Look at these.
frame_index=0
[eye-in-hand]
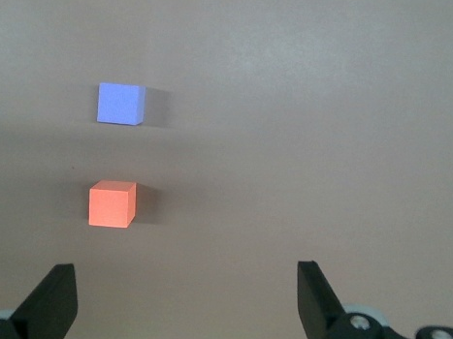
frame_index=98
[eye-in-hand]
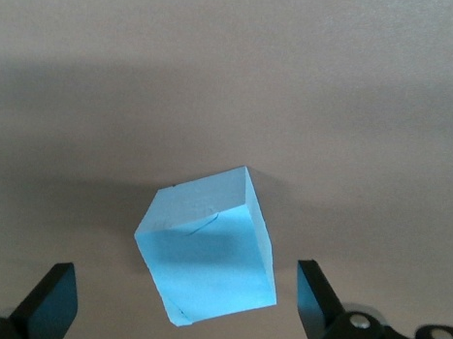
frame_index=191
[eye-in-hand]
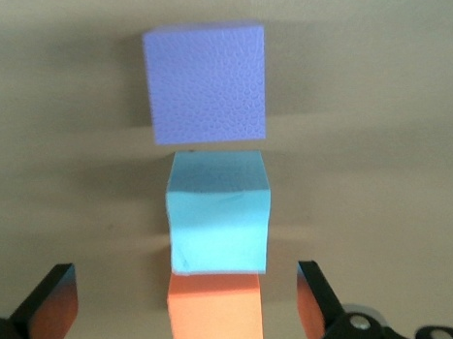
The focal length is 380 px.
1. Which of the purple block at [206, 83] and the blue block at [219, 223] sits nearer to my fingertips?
blue block
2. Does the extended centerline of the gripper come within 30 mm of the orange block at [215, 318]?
No
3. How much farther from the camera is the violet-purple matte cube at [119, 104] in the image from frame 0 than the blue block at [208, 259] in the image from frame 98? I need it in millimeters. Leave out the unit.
385
